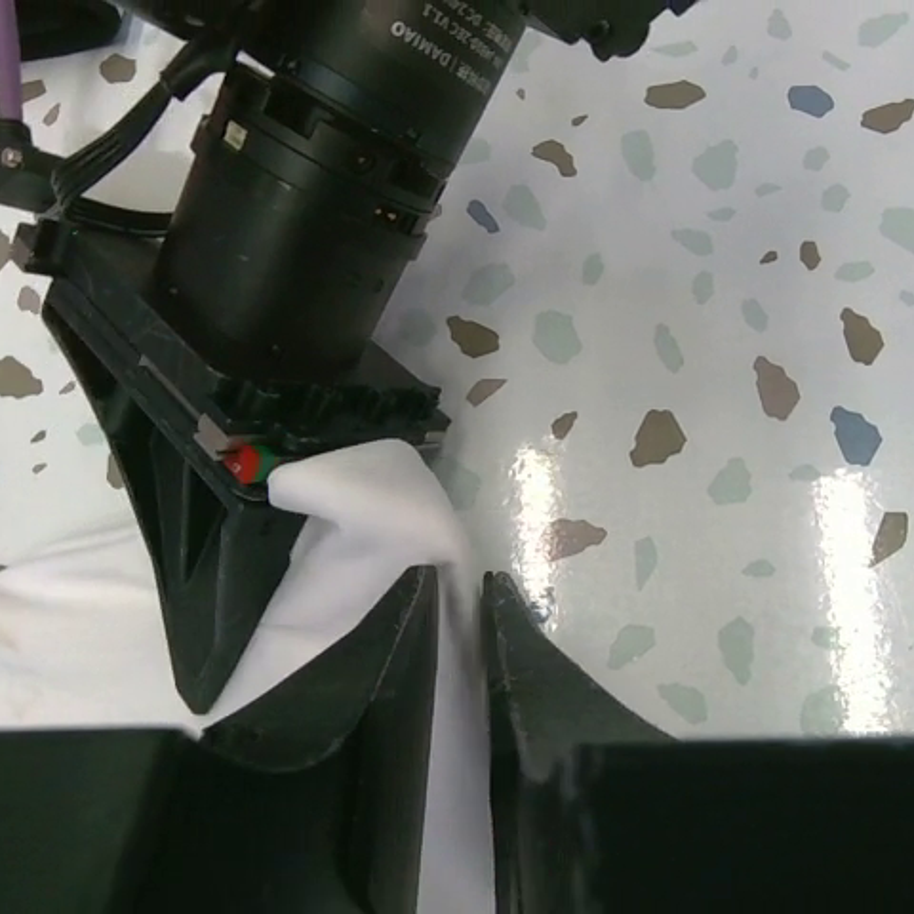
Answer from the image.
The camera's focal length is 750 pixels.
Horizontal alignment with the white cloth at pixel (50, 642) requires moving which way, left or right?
Left.
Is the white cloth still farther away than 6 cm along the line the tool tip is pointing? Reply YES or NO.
NO.
